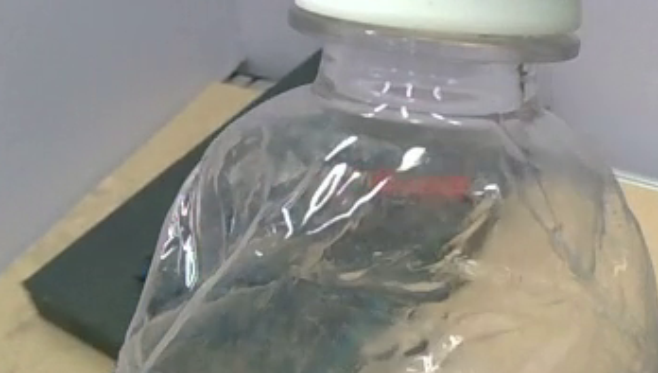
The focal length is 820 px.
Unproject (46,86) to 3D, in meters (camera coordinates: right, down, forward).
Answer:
(-0.265, -0.093, 0.820)

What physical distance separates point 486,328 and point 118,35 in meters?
0.848

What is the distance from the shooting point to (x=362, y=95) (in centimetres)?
9.3

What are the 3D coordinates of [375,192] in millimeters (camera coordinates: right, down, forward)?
(5, 1, 89)

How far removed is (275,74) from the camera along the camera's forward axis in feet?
3.535

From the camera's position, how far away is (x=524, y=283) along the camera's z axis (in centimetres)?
8.9

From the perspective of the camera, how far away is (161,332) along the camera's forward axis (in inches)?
3.88

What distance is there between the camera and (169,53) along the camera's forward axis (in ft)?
3.154

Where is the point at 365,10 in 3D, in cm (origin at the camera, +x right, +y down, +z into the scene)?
(0.4, -1.9, 9.0)

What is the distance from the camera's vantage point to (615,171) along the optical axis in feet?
2.825

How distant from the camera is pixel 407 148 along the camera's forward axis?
9.0 cm

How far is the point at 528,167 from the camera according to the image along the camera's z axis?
9.2 centimetres

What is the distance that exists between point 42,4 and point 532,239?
2.555 ft

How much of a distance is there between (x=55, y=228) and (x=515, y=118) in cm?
82.5

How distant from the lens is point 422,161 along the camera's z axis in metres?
0.089

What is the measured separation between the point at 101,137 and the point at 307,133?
840 millimetres

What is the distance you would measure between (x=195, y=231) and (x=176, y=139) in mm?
871

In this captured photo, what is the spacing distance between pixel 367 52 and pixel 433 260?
24 millimetres
